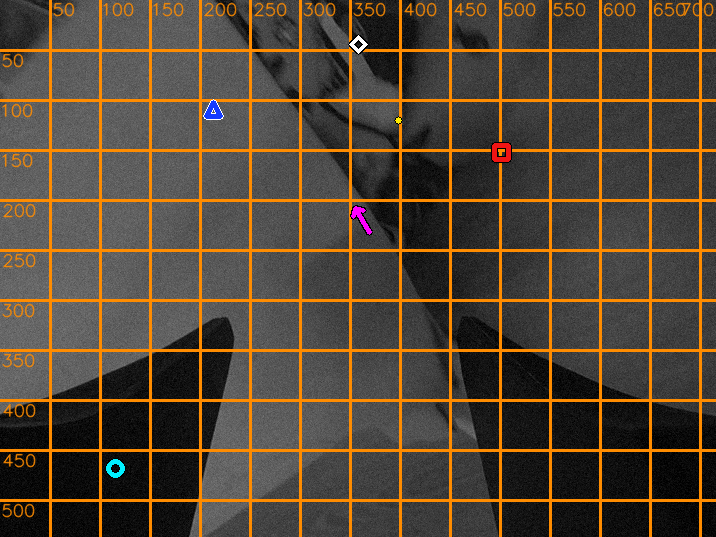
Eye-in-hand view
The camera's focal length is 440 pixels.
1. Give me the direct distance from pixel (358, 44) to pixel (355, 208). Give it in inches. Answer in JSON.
{"value_in": 2.2}
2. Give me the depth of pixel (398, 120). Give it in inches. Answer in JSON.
{"value_in": 6.0}
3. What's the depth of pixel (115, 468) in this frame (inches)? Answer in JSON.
{"value_in": 3.1}
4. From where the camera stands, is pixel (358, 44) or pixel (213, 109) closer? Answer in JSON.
{"value": "pixel (358, 44)"}
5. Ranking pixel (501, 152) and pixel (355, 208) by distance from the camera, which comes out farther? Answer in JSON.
{"value": "pixel (501, 152)"}
